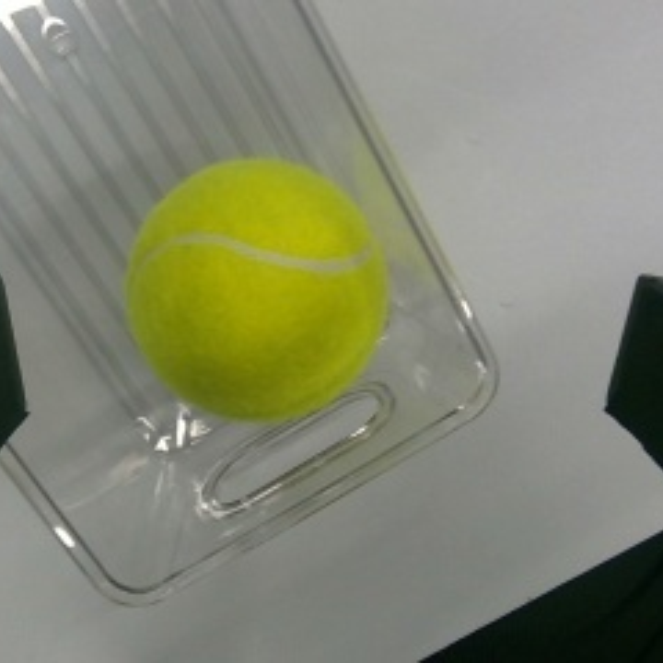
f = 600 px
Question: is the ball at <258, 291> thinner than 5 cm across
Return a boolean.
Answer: false

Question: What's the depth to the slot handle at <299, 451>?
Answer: 20.9 cm

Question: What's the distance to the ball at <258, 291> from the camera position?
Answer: 12.7 cm

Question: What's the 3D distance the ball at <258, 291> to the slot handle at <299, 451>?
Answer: 9.7 cm

